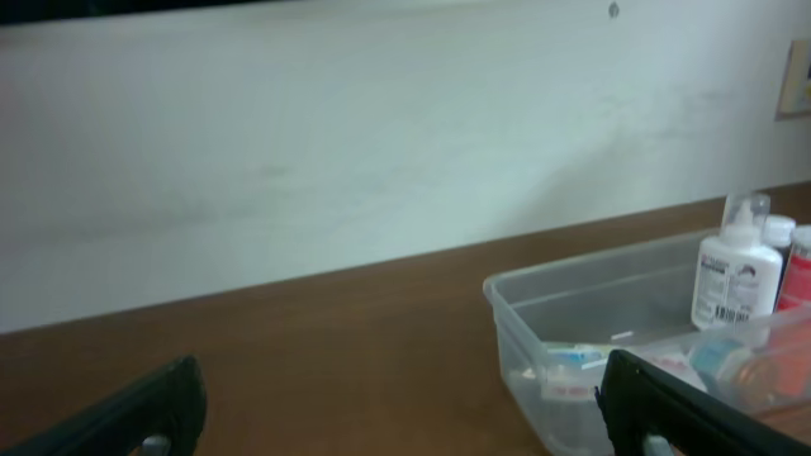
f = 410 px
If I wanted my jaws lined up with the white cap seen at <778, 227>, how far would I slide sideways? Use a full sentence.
The side offset from the fingertips to the white cap seen at <778, 227> works out to 0.337 m to the right.
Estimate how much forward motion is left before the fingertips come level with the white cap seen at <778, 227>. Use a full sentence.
The axial distance from the jaws to the white cap seen at <778, 227> is 0.262 m.
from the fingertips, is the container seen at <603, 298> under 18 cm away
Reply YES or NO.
NO
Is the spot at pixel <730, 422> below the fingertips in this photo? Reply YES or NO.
YES.
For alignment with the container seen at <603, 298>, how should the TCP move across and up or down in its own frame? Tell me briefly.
Go 0.195 m to the right and 0.168 m down.
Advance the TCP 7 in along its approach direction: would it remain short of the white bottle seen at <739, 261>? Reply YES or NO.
YES
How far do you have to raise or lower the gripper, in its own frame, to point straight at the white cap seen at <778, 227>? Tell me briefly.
The gripper should go 0.089 m down.
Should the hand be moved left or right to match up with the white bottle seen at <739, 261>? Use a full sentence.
With the gripper as reference, the white bottle seen at <739, 261> sits to the right.
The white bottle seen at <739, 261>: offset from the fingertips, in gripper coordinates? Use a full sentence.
You'd move 0.297 m to the right, 0.114 m down and 0.243 m forward.
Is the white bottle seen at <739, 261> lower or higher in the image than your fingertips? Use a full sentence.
The white bottle seen at <739, 261> is higher in the image.
